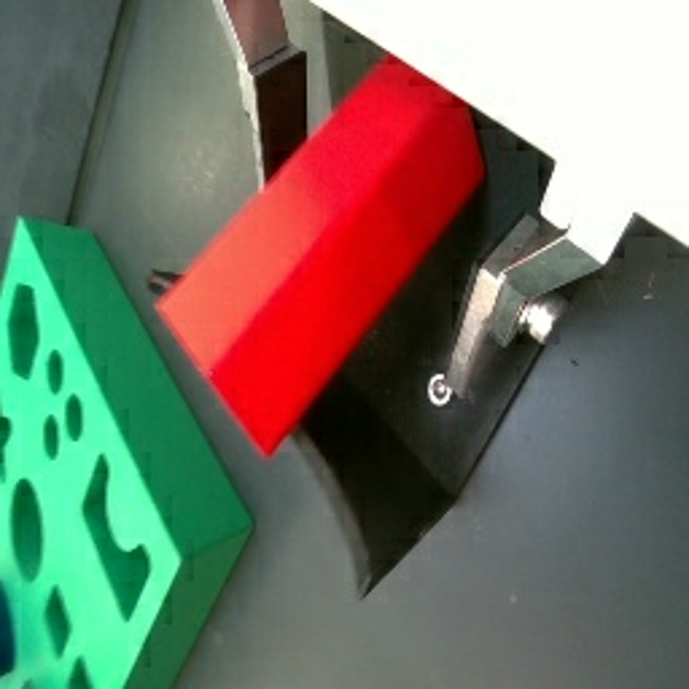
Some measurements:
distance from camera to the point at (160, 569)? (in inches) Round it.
8 inches
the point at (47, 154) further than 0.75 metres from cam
no
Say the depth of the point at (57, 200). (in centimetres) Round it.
33 centimetres
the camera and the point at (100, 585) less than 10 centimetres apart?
no
